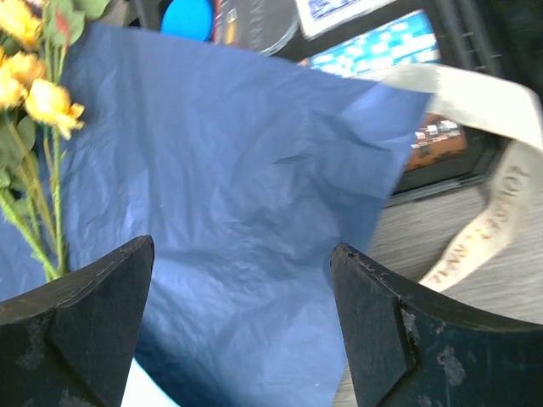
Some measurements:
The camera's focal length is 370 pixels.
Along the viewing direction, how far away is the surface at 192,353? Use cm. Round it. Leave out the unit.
31
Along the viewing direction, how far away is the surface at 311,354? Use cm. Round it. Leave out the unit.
26
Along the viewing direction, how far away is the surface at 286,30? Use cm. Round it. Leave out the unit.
25
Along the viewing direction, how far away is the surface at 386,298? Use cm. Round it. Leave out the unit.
9
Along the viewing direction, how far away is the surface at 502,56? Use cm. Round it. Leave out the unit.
21
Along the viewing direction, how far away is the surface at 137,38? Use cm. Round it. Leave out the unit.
30
